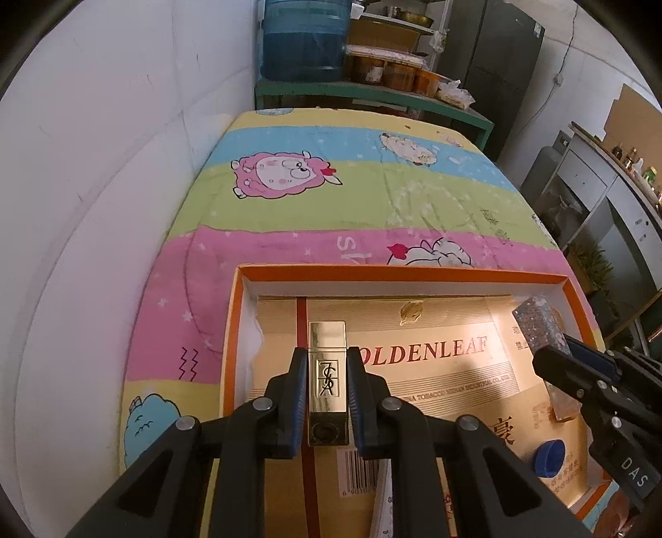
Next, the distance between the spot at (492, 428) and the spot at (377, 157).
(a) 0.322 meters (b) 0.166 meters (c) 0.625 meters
(a) 0.322 meters

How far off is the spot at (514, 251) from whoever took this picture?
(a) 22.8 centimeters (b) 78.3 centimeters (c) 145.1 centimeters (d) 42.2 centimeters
(a) 22.8 centimeters

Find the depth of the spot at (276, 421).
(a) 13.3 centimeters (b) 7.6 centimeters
(b) 7.6 centimeters

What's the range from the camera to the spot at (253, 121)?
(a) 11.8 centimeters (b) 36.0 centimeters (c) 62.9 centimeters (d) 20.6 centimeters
(b) 36.0 centimeters

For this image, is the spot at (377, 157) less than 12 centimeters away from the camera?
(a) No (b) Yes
(a) No

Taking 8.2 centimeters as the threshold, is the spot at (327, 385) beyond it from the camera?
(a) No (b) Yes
(b) Yes

